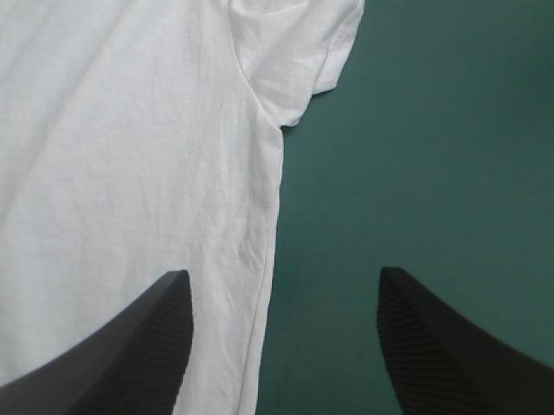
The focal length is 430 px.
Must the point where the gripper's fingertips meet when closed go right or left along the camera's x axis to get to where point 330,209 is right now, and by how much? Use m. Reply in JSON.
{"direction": "right", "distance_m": 0.035}

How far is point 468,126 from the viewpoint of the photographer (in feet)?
1.00

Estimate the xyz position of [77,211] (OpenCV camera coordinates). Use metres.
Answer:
(-0.121, 0.015, 0.262)

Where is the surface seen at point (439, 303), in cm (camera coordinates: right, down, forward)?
(3.7, 2.6, 9.6)

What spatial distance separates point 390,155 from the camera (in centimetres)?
29.7

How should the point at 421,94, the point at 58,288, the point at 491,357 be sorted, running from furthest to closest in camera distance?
the point at 421,94 > the point at 58,288 > the point at 491,357

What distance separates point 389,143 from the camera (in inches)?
11.73

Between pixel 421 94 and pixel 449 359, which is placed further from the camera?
pixel 421 94

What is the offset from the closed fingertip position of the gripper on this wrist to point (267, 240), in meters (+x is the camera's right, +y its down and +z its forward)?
(-0.007, 0.003, 0.159)

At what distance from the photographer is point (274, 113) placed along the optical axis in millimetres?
290

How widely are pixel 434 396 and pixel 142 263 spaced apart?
220 mm

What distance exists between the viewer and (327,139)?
29.4cm

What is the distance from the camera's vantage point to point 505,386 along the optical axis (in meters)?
0.07

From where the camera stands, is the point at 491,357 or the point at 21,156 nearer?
the point at 491,357

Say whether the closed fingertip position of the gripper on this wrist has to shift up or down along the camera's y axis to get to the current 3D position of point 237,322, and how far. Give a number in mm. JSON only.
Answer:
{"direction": "down", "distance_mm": 54}

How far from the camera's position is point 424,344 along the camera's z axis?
8.8 cm

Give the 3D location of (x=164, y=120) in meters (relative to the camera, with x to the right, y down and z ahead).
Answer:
(-0.074, -0.044, 0.283)

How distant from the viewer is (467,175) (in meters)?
0.30

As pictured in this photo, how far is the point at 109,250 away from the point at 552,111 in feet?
1.06

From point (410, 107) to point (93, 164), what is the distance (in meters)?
0.21

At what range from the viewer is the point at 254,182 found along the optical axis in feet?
0.94

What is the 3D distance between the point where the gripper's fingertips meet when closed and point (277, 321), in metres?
0.16

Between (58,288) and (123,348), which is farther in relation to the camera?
(58,288)

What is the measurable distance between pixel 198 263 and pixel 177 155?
0.07m

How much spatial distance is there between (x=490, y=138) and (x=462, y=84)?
44 mm

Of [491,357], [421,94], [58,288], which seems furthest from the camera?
[421,94]

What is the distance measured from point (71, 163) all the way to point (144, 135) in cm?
4.7
